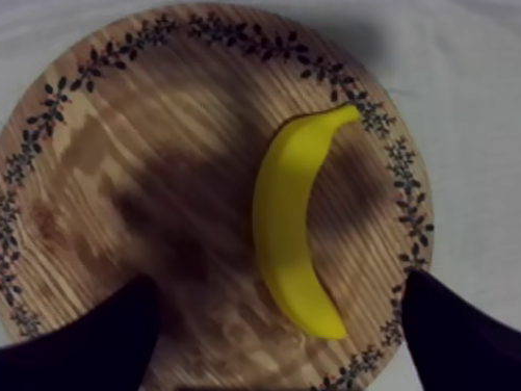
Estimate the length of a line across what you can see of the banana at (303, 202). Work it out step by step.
Real size ≈ 12.4 cm
Edges: (296, 324), (309, 115)
Size in the image = sqrt((309 - 296)^2 + (324 - 115)^2) = 209 px
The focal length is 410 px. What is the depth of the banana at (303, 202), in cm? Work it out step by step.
Distance = focal length * real size / size in the image = 410 * 12.4 / 209 = 24.3 cm
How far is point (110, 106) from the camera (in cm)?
22.3
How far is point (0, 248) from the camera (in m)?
0.209
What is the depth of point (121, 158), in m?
0.230
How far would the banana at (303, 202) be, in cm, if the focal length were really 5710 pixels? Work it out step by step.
Distance = focal length * real size / size in the image = 5710 * 12.4 / 209 = 338.8 cm
